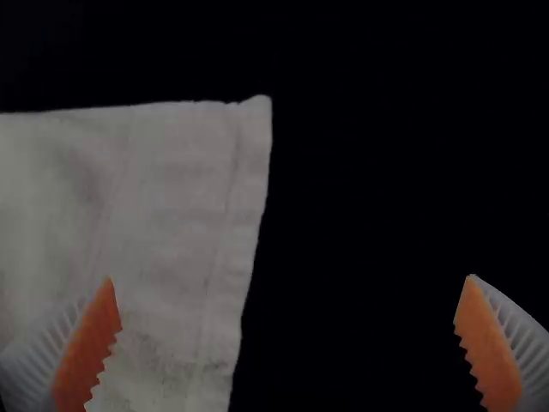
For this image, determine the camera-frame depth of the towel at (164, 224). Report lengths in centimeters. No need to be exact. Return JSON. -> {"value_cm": 24}
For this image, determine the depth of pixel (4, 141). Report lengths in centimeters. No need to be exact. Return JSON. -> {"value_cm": 25}
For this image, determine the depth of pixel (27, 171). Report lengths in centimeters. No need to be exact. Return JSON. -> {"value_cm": 25}
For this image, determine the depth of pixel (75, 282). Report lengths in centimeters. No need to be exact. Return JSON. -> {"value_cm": 23}
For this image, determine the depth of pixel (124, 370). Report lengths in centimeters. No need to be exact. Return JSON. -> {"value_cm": 20}
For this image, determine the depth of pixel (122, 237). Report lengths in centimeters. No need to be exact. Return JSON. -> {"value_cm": 24}
